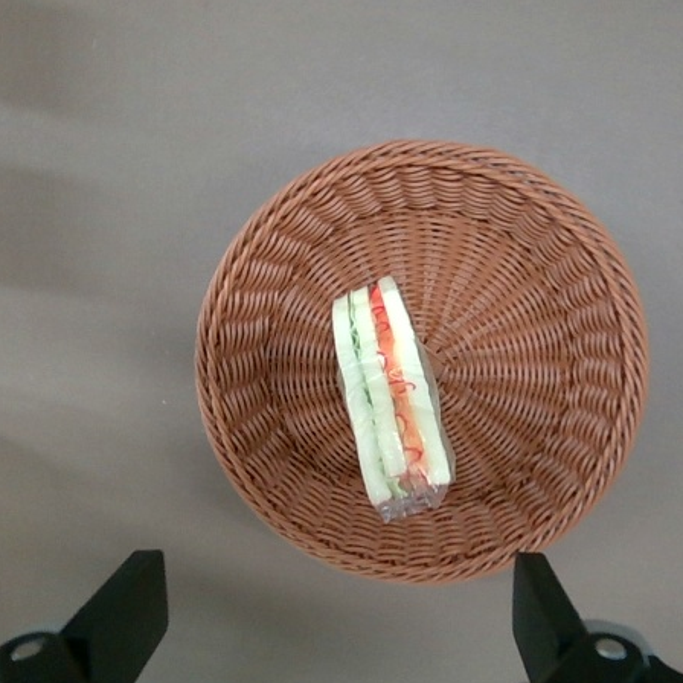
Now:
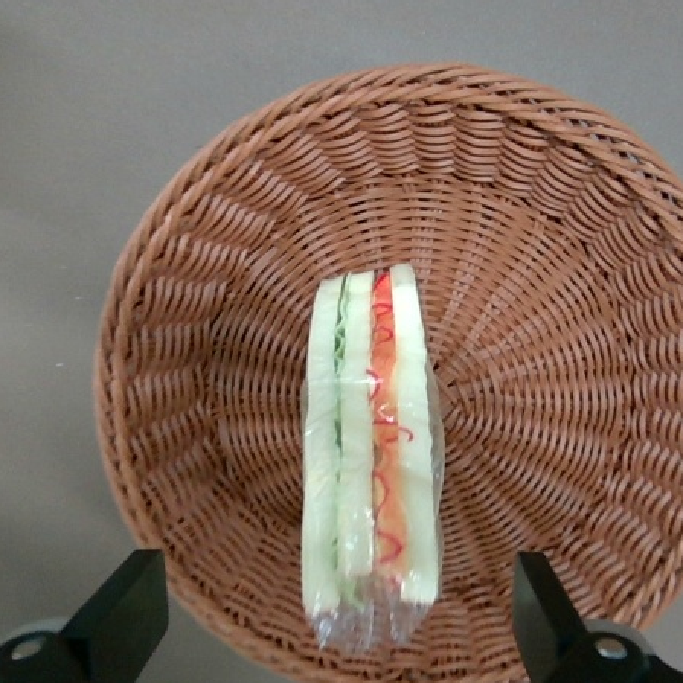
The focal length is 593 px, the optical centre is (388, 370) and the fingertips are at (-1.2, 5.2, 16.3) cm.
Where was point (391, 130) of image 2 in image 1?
[356, 191]
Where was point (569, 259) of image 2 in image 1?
[499, 246]
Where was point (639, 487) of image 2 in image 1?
[587, 392]
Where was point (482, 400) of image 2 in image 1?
[462, 356]
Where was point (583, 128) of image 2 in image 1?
[481, 163]
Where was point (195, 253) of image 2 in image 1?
[246, 302]
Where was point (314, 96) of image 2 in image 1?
[303, 183]
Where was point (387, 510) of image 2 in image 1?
[408, 433]
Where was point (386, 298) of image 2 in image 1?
[379, 302]
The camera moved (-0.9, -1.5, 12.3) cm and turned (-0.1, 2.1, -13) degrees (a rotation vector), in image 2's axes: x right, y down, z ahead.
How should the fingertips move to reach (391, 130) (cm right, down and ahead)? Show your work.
Match in image 1: (356, 191)
Lens distortion: small
Without the rotation = (356, 191) rotated by (0.1, -2.1, 13) degrees = (376, 185)
Parallax in y = 185 - 130 = 55 px
Pixels from centre = 185 - 370 = -185 px
Depth = (focal length * move down - pixels from centre * move ahead) / parallax = (593 * (-1.5) - (-185) * 12.3) / 55 = (-889.5 - (-2275.5)) / 55 = 1386 / 55 = 25.2 cm
Right of the camera = (x - centre x) * depth / focal length = (391 - 388) * 25.2 / 593 = 0.1 cm
Down from the camera = (y - centre y) * depth / focal length = (130 - 370) * 25.2 / 593 = -10.2 cm
Offset = (right, down, depth) - fingertips = (0.1, -10.2, 25.2) - (-1.2, 5.2, 16.3) = (1.3, -15.4, 8.9) cm
Is that point where the fingertips would close? no
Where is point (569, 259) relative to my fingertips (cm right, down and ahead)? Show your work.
Match in image 1: (499, 246)
Lens distortion: small
Without the rotation = (499, 246) rotated by (0.1, -2.1, 13) degrees = (502, 271)
Parallax in x = 502 - 569 = -67 px
Pixels from centre = 502 - 388 = 114 px
Depth = (focal length * move right - pixels from centre * move ahead) / parallax = (593 * (-0.9) - 114 * 12.3) / (-67) = (-533.7 - 1402.2) / (-67) = -1935.9 / (-67) = 28.9 cm
Right of the camera = (x - centre x) * depth / focal length = (569 - 388) * 28.9 / 593 = 8.8 cm
Down from the camera = (y - centre y) * depth / focal length = (259 - 370) * 28.9 / 593 = -5.4 cm
Offset = (right, down, depth) - fingertips = (8.8, -5.4, 28.9) - (-1.2, 5.2, 16.3) = (10.0, -10.6, 12.6) cm
Is that point where the fingertips would close? no
